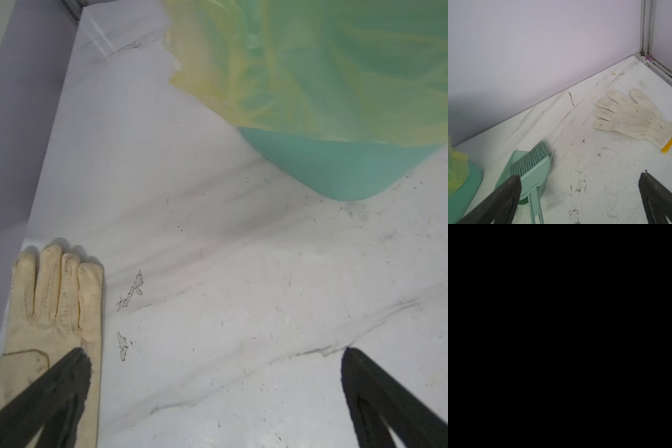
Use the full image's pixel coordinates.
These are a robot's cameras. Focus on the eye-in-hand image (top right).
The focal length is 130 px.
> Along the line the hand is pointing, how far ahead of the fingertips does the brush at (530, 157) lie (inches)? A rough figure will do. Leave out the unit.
8
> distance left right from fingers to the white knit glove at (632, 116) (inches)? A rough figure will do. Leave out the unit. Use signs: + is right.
6
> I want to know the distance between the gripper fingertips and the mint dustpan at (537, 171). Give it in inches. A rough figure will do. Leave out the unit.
10
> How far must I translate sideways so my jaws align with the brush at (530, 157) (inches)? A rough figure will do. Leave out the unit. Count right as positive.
-5
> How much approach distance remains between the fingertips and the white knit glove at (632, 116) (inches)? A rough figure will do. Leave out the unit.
9
